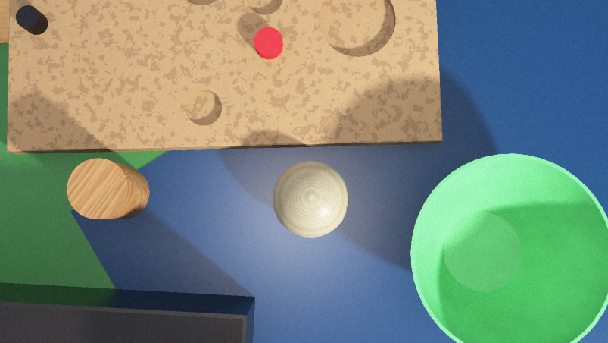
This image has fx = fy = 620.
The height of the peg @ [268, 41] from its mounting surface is 0.8 centimetres.
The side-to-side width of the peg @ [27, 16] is 1.2 centimetres.
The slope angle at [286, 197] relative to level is 39°.
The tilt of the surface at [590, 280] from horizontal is 69°.
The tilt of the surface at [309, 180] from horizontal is 25°.
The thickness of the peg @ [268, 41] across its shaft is 1.4 centimetres.
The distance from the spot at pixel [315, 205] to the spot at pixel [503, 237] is 10.3 centimetres.
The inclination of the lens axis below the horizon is 85°.
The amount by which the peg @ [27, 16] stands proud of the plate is 1.1 centimetres.
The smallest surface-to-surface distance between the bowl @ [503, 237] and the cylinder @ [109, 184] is 12.8 centimetres.
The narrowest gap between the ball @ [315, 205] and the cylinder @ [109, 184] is 6.4 centimetres.
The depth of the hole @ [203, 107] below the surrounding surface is 0.4 centimetres.
